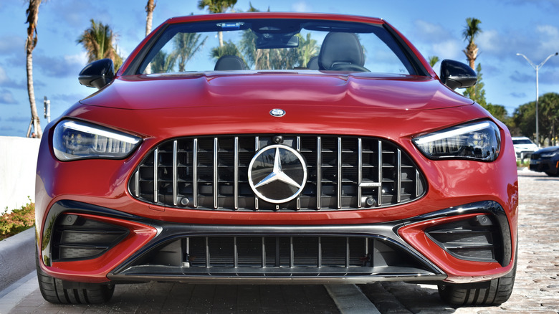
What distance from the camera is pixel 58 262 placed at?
2.95 metres

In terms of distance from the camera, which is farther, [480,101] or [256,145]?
[480,101]

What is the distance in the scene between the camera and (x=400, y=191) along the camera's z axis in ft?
9.35

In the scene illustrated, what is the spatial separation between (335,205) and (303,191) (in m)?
0.15

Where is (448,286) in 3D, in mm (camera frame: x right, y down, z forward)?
(877, 669, 3393)

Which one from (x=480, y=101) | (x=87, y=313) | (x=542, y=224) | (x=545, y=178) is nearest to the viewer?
(x=87, y=313)

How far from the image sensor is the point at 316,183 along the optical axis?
9.20ft

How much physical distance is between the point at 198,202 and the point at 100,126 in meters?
0.58

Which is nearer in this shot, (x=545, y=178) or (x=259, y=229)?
(x=259, y=229)

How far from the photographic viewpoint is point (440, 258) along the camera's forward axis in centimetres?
286

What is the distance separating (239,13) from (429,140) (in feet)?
7.55

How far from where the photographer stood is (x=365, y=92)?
317cm

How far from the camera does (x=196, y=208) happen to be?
2799 mm

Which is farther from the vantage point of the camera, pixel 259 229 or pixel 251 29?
pixel 251 29

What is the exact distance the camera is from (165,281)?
2879 millimetres

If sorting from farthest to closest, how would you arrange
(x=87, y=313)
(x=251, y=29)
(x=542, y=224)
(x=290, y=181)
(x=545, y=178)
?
1. (x=545, y=178)
2. (x=542, y=224)
3. (x=251, y=29)
4. (x=87, y=313)
5. (x=290, y=181)

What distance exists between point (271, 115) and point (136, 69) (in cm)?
159

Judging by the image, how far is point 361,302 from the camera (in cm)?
372

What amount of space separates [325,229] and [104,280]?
1.01m

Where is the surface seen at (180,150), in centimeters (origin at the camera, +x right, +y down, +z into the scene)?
(-43, -3, 283)

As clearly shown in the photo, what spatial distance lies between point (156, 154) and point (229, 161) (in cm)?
32

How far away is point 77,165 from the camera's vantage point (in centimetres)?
289

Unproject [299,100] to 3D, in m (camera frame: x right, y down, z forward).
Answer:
(0.09, -0.26, 3.00)
